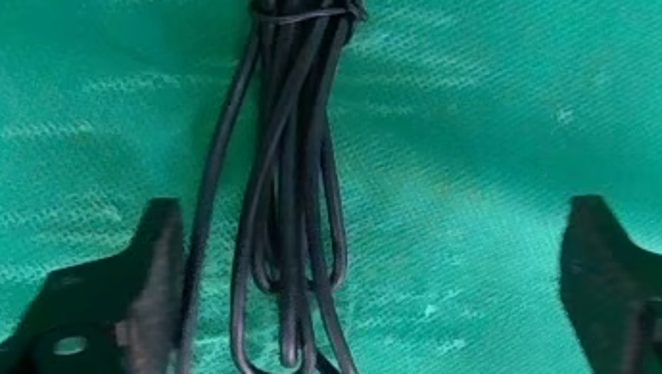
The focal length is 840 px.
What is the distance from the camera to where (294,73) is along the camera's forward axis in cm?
16.0

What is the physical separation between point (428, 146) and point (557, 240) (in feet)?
0.14

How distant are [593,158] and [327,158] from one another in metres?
0.06

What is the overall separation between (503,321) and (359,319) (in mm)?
36

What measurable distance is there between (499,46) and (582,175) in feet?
0.12

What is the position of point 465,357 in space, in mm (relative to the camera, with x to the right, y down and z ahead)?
(32, 41, 200)

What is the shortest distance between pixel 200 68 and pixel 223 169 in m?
0.02

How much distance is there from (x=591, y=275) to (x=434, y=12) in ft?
0.20

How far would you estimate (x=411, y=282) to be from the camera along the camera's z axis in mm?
190

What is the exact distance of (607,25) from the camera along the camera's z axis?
0.18 metres

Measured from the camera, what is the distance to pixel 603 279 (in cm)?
14.3

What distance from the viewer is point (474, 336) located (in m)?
0.20

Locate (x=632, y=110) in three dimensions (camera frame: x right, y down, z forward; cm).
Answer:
(6.8, -1.7, 19.0)

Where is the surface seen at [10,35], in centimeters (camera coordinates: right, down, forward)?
(-5.8, -2.8, 15.3)

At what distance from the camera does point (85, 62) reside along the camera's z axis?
0.16m

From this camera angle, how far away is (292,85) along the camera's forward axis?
0.16 m

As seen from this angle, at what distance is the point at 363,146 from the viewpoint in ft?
0.58

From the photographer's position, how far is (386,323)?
192 mm
